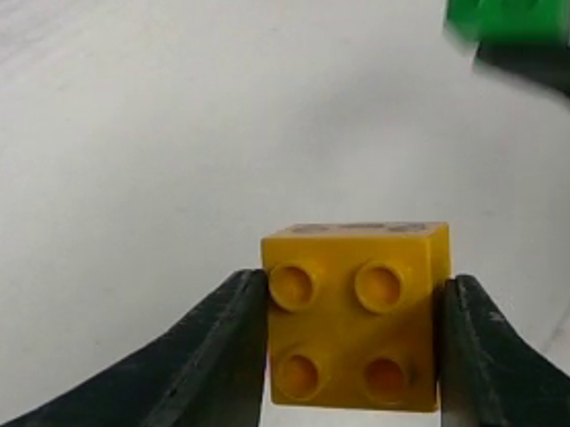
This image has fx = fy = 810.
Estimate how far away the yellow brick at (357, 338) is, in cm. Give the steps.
Real size ≈ 3.2 cm
Opposite edges: (355, 224), (359, 409)
Apparent size = √((359 − 355)² + (409 − 224)²) = 185 px
Distance from the camera = focal length × real size / apparent size = 810 × 3.2 / 185 = 14.0 cm
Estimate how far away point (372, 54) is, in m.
0.399
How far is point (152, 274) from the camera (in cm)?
31.1
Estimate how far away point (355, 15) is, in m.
0.393
